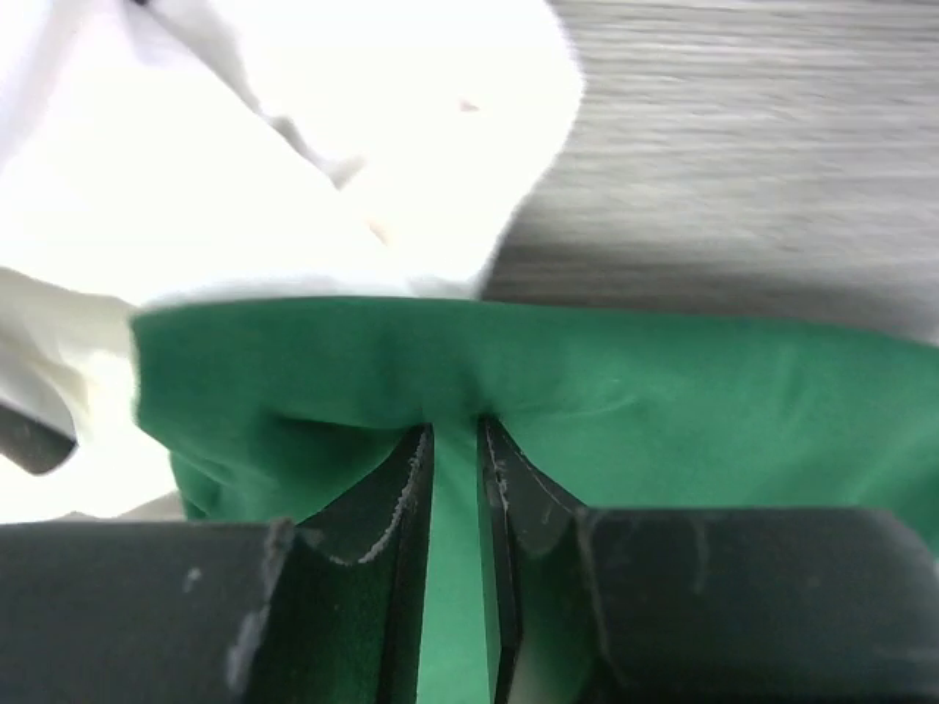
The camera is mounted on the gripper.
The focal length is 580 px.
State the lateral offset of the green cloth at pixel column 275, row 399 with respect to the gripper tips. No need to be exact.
Laterally, the green cloth lies away from the gripper tips by 43 millimetres left.
